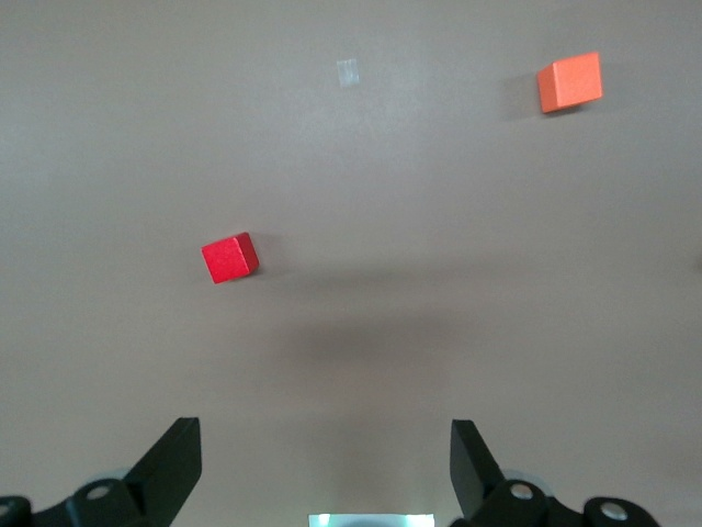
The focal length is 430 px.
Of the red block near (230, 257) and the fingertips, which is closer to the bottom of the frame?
the fingertips
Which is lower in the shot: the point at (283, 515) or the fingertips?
the point at (283, 515)
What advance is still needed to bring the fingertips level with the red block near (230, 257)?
approximately 0.367 m
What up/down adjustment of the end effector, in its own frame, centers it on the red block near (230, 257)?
0.044 m up
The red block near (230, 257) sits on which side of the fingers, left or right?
left
